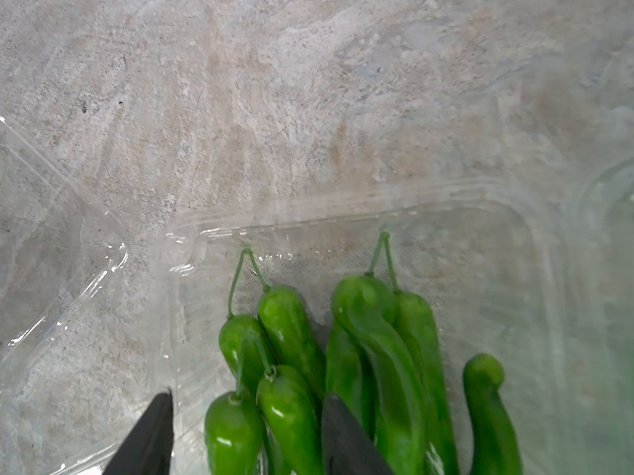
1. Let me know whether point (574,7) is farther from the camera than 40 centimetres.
nope
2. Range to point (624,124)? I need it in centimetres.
16.8 centimetres
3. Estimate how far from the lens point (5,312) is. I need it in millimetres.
182 millimetres
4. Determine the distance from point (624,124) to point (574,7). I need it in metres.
0.054 metres
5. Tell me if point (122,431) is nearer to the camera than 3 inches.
nope
